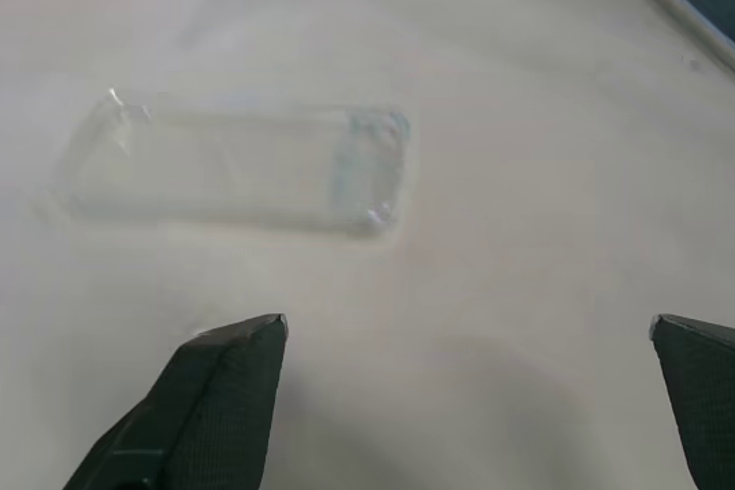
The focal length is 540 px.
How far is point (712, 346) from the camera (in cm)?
8.1
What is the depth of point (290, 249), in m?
0.17
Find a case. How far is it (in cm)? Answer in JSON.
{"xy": [234, 164], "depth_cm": 18.7}
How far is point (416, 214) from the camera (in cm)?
17.8
